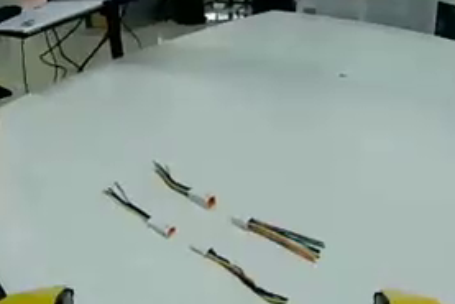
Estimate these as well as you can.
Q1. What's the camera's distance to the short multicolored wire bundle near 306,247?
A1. 26.4 centimetres

